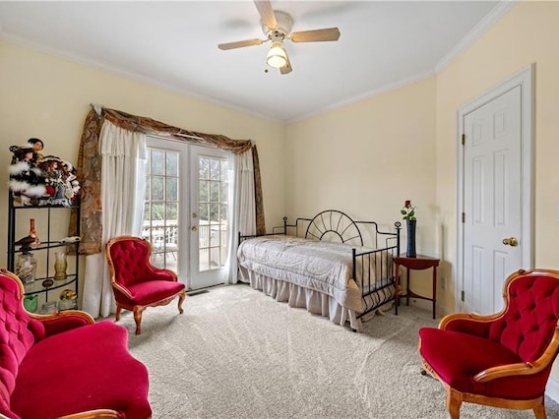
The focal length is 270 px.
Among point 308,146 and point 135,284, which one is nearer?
point 135,284

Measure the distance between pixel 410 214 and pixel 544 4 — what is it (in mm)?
1931

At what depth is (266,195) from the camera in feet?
15.5

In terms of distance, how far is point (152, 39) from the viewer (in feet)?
8.28

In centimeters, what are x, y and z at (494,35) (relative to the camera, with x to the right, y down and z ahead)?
(179, -145, 219)

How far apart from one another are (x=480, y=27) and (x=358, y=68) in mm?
1127

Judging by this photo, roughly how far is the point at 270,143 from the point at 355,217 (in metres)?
2.06

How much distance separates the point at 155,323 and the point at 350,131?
355 cm

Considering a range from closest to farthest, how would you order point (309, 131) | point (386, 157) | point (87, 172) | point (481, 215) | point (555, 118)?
point (555, 118) < point (481, 215) < point (87, 172) < point (386, 157) < point (309, 131)

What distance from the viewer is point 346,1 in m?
2.02

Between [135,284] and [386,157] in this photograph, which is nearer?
[135,284]

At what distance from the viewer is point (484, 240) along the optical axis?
2.34 m

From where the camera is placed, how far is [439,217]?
300 cm

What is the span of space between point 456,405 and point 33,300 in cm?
331

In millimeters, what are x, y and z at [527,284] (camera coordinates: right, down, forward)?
(1560, 472, 1644)

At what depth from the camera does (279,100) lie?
4.01 meters

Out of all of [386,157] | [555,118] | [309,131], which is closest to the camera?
[555,118]

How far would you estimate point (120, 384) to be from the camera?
1.22 m

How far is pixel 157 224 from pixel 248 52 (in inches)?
93.0

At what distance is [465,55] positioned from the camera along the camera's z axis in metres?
2.54

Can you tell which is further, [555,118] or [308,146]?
[308,146]

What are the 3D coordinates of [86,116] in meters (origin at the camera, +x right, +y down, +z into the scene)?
(-2.10, -1.01, 2.91)

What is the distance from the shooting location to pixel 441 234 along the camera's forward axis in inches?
117
